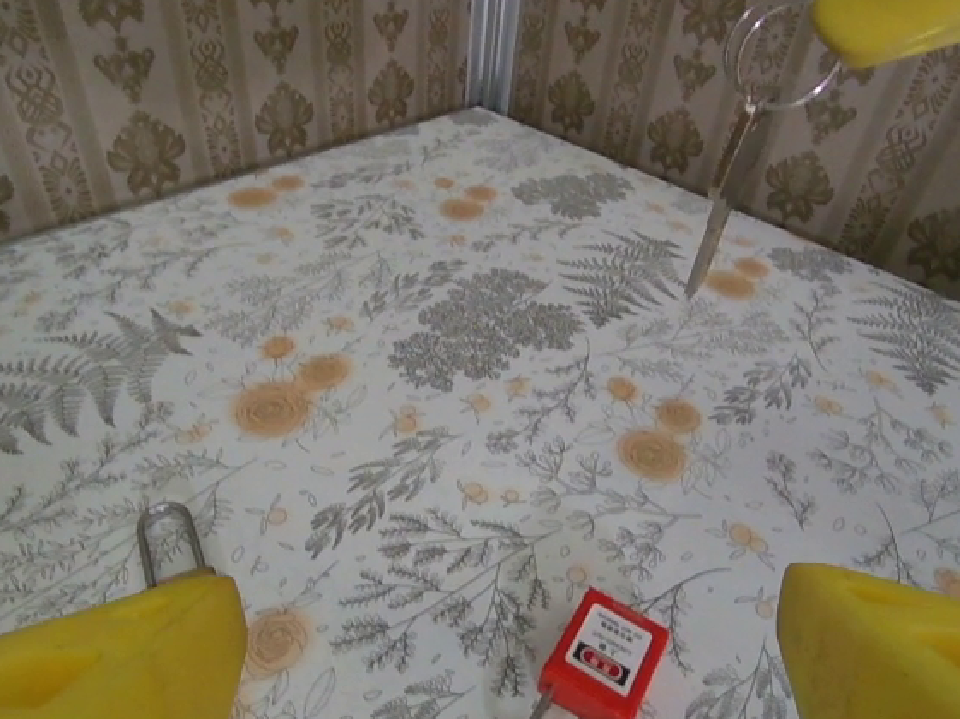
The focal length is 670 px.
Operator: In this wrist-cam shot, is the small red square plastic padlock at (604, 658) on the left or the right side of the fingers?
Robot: From what I can see, right.
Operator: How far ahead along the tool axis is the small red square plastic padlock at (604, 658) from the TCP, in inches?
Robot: 4.7 in in the pointing direction.
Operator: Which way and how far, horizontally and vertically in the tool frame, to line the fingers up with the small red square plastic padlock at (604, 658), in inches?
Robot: Move the gripper 1.7 in to the right and 6.0 in down.
